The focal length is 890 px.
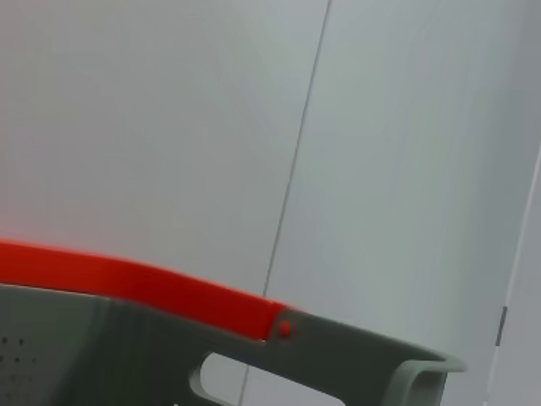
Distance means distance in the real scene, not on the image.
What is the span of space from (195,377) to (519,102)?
55.0cm

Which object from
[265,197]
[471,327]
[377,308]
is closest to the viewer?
[265,197]

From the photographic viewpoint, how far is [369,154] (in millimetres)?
745

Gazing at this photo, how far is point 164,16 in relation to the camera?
0.564 meters

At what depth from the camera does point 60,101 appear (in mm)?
519

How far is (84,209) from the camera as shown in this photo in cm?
54.1

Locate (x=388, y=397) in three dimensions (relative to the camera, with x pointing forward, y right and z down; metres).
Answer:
(0.340, 0.045, 0.075)

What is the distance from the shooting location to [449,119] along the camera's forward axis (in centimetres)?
83.1

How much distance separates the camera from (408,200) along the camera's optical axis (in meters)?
0.801

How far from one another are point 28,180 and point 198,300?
0.119 metres

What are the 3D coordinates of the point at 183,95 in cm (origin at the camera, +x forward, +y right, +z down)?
(58.5, -5.7, -7.1)

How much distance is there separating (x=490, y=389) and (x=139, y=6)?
2.030ft

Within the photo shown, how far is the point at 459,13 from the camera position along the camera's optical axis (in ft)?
2.684

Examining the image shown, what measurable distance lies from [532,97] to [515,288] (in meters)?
0.208

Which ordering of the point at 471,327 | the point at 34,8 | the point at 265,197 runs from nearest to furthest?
the point at 34,8 → the point at 265,197 → the point at 471,327

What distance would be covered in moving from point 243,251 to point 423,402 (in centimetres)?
30.3

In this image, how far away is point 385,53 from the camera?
0.742m

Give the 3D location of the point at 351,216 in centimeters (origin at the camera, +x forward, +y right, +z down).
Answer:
(74.0, 6.8, 1.2)

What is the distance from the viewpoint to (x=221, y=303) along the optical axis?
51.2 cm

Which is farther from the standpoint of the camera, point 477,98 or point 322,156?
point 477,98

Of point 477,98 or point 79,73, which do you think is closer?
point 79,73

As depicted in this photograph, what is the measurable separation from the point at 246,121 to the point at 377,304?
24.4cm

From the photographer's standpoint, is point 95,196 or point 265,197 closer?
point 95,196
